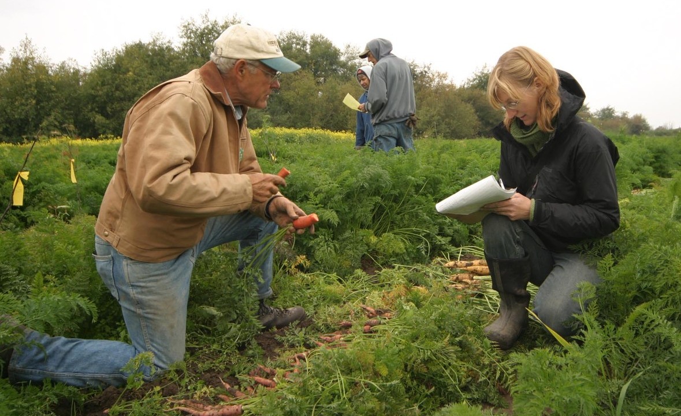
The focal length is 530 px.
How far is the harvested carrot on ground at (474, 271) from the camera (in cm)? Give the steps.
Edge pixels: (459, 269), (488, 269)
Actual size ≈ 23.3 cm
Apparent size = 488 − 459 = 29 px
Distance = focal length × actual size / apparent size = 530 × 23.3 / 29 = 425.8 cm
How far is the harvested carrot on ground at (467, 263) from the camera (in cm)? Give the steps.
Edge pixels: (443, 265), (486, 262)
Actual size ≈ 36.7 cm
Apparent size = √((486 − 443)² + (265 − 262)²) = 43 px
Distance = focal length × actual size / apparent size = 530 × 36.7 / 43 = 452.3 cm
